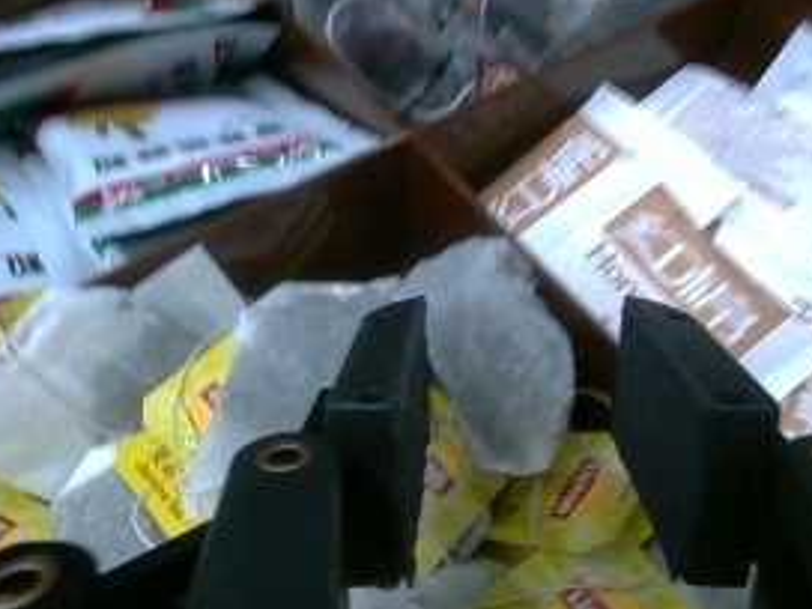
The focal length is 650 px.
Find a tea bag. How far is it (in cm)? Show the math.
Pixel: (500, 356)
Opposite edges: (451, 248), (551, 461)
Size in the image = √((551 - 451)² + (461 - 248)²) = 235 px
Real size ≈ 4.2 cm
Distance from the camera = focal length · real size / size in the image = 650 · 4.2 / 235 = 11.6 cm
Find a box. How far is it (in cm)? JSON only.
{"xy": [377, 213], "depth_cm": 15.3}
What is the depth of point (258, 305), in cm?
14.0
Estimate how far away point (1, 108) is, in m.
0.15
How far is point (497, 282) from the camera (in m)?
0.11
